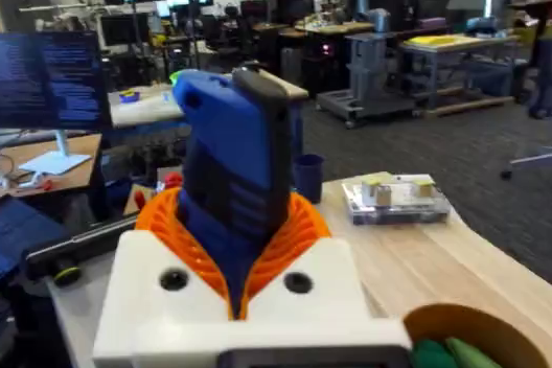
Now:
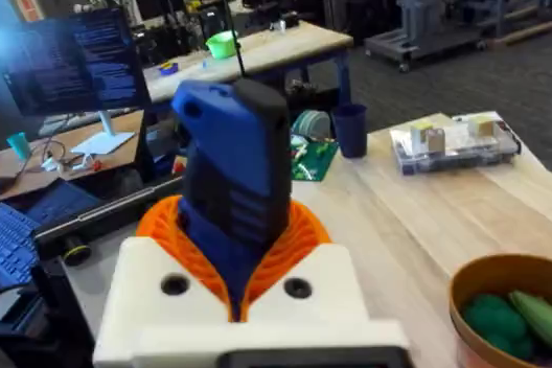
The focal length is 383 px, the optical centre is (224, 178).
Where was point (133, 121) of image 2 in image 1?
[87, 144]
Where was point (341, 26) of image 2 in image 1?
[296, 79]
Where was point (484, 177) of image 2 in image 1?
[423, 233]
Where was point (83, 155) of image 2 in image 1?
[33, 173]
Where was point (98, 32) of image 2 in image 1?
[68, 53]
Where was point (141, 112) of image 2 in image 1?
[98, 136]
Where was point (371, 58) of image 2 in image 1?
[321, 112]
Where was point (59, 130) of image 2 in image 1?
[8, 144]
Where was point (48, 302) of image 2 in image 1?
[18, 323]
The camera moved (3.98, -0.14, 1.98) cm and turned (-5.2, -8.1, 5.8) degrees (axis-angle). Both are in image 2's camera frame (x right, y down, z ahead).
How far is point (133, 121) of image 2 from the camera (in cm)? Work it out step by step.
Match in image 1: (87, 144)
Lens distortion: small
With the camera's turn undone = (87, 144) rotated by (5.2, 8.1, -5.8) degrees = (140, 122)
Parallax in x = 140 - 133 = 7 px, too small to triangulate
Depth by eye ≈ 178.9 cm
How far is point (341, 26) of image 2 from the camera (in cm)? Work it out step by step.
Match in image 1: (296, 79)
Lens distortion: small
With the camera's turn undone = (296, 79) rotated by (5.2, 8.1, -5.8) degrees = (344, 26)
Parallax in x = 344 - 341 = 3 px, too small to triangulate
Depth by eye ≈ 428.8 cm
